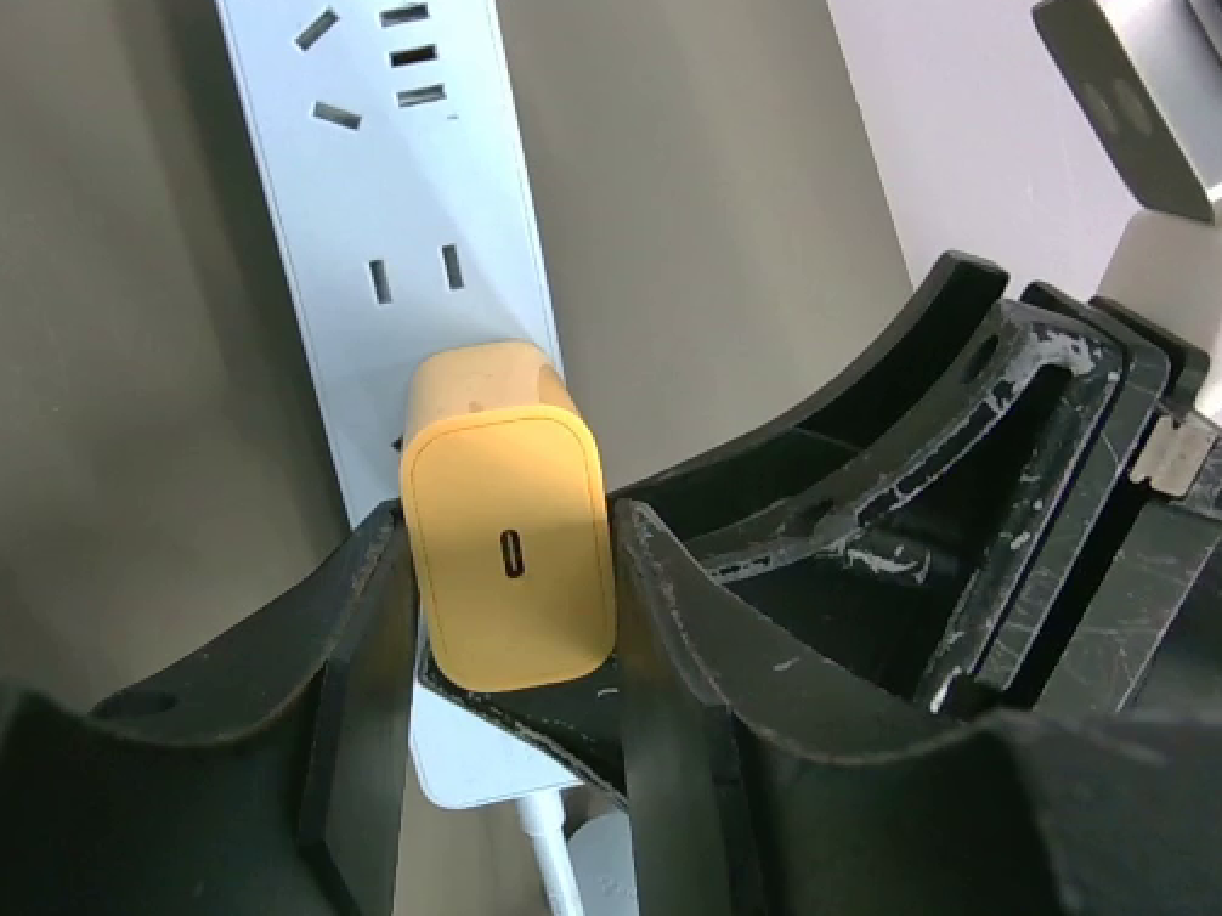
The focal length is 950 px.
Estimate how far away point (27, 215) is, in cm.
15.0
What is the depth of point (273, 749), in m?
0.063
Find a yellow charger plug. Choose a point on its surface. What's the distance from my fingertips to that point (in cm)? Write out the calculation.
Where the fingertips would meet: at (514, 525), depth ≈ 14.9 cm
Yellow charger plug: at (499, 472), depth ≈ 12.9 cm
Ahead = object depth - fingertip depth = 12.9 - 14.9 = -2.0 cm
Right of the fingertips ≈ -0.2 cm
Down from the fingertips ≈ -1.0 cm
Distance = √(ahead² + right² + down²) = √((-2.0)² + (-0.2)² + (-1.0)²) = 2.2 cm
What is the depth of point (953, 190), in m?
0.432
